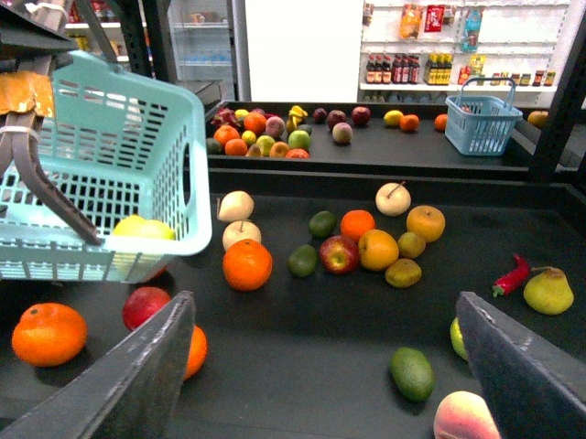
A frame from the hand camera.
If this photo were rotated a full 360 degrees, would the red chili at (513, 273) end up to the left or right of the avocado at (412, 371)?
Right
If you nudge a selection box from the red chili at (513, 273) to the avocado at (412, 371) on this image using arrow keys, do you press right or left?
Left
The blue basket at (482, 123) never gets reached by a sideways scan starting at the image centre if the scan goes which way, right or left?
Left
